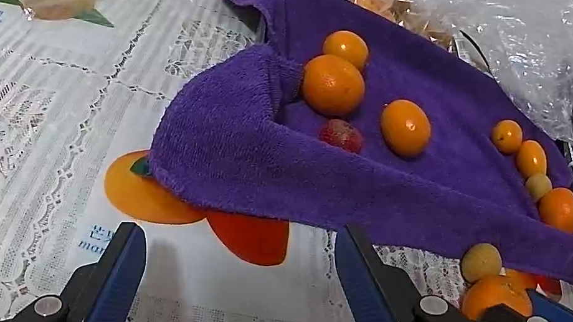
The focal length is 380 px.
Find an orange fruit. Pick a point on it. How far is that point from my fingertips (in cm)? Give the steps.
Where the fingertips would meet: pixel (239, 232), depth ≈ 13.1 cm
Orange fruit: pixel (331, 80), depth ≈ 22.0 cm
Ahead = object depth − fingertip depth = 22.0 − 13.1 = 8.9 cm
Right of the fingertips ≈ 5.4 cm
Down from the fingertips ≈ -6.5 cm
Total distance = √(ahead² + right² + down²) = √(8.9² + 5.4² + (-6.5)²) = 12.3 cm
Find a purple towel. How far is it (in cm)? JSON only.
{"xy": [234, 142], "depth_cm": 15.6}
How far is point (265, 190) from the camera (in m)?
0.16
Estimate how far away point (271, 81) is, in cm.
19.0
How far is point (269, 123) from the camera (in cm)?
15.6
